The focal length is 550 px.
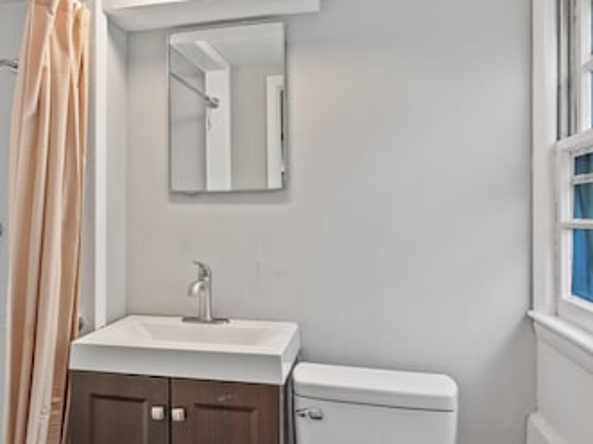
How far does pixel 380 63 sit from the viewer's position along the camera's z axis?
2.02 metres

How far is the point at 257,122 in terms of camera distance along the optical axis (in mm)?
2072

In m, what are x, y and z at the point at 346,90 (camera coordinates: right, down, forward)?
(0.17, -0.47, 2.04)

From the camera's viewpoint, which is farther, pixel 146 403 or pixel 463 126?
pixel 463 126

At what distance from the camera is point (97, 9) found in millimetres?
1904

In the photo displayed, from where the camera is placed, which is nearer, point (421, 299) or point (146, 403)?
point (146, 403)

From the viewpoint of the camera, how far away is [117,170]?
6.77 feet

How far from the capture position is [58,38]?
1.71 meters

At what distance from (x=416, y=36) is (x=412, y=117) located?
0.92 feet

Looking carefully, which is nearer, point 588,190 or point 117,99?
point 588,190

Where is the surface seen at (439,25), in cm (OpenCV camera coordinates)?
(47, -67, 199)

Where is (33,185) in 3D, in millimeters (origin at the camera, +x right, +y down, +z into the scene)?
(-860, -119, 1697)

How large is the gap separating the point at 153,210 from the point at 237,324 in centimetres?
56

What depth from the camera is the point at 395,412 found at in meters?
1.68

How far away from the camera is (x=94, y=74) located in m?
1.90

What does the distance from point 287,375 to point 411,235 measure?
2.13 feet

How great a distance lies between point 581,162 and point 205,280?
1.24 metres

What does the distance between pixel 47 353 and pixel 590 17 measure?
6.30ft

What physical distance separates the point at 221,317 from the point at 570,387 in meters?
1.11

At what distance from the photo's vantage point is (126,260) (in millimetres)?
2134

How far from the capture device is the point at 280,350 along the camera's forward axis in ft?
5.42
